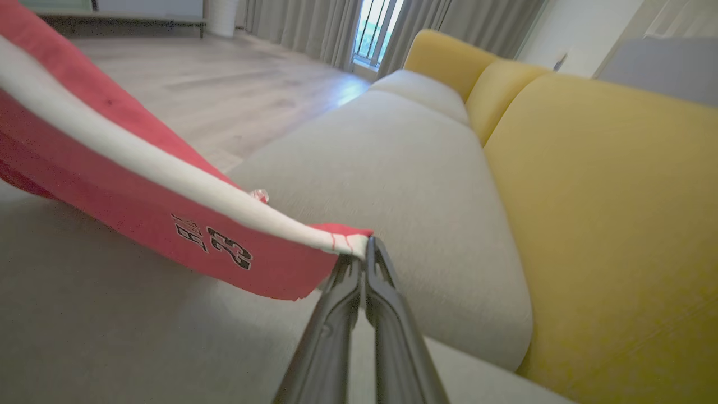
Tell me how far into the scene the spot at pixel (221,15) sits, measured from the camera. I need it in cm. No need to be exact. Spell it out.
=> two hundred fifty centimetres
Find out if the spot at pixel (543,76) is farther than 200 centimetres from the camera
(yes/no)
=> no
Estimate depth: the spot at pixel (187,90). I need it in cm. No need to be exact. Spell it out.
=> one hundred forty-three centimetres
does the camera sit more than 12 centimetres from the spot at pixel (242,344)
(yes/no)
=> yes
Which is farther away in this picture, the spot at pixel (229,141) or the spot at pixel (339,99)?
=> the spot at pixel (339,99)
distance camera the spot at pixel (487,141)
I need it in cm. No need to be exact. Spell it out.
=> one hundred twenty-three centimetres
